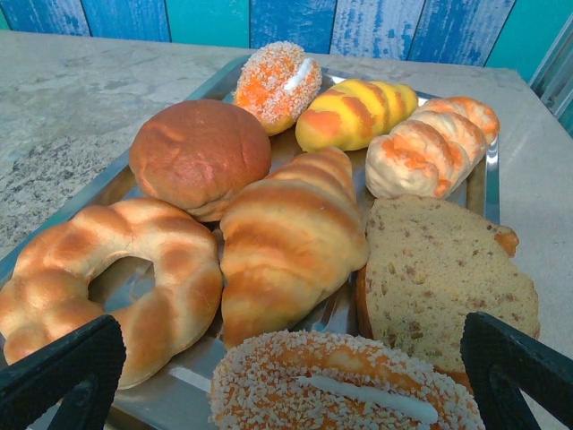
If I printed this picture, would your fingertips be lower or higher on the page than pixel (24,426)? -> Higher.
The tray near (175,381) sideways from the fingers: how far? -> Left: 5.4 cm.
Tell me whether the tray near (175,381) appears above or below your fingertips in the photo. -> Below.
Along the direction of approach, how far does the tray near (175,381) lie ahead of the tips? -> 3.8 cm.
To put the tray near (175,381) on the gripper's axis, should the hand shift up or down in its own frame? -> Down.
